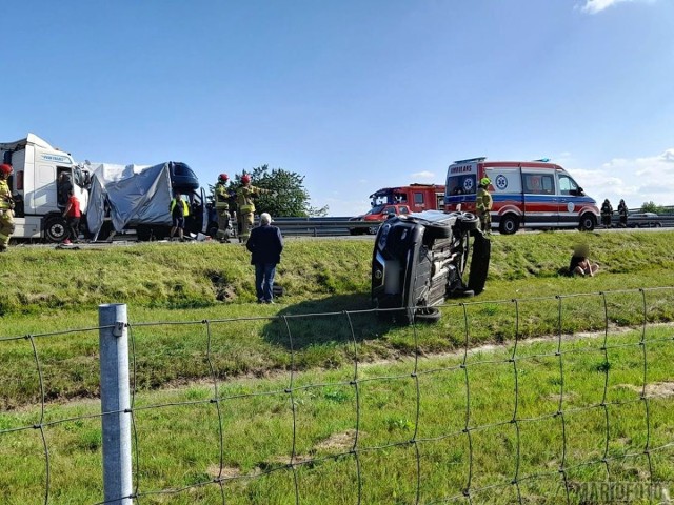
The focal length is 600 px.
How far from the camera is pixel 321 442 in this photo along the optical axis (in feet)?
15.5

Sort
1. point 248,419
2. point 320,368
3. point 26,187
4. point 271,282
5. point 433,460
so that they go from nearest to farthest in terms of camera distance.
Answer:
point 433,460 → point 248,419 → point 320,368 → point 271,282 → point 26,187

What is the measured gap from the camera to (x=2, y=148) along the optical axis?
17828 mm

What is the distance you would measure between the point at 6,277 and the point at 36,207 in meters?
7.18

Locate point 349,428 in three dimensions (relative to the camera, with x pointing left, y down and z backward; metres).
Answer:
(-0.10, 1.49, -5.04)

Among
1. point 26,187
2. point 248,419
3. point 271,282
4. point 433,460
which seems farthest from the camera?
point 26,187

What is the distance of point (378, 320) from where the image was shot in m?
9.57

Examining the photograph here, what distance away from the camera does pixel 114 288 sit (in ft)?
37.1

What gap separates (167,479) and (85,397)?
305cm

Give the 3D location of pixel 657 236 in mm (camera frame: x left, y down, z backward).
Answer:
(-10791, -549, -20125)

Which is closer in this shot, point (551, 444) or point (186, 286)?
point (551, 444)

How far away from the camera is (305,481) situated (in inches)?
154

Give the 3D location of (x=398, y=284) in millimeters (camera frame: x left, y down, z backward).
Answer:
(-927, 483, -9000)

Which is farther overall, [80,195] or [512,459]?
[80,195]

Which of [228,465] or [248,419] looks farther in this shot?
[248,419]

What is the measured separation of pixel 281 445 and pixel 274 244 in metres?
6.57

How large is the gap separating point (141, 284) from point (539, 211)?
45.6ft

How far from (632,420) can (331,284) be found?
344 inches

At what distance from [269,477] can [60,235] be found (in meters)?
15.6

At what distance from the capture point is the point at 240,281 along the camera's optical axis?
1252 cm

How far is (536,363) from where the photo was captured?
7258 millimetres

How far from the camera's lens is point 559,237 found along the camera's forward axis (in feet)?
60.0

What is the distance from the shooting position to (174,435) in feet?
16.0
